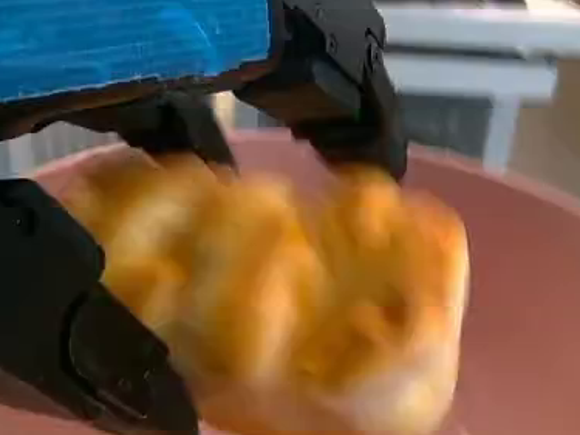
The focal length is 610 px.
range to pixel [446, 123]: 130 centimetres.
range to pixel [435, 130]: 132 centimetres.
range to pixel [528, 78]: 108 centimetres.
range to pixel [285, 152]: 25 centimetres.
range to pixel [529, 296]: 23 centimetres.
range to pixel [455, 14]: 105 centimetres.
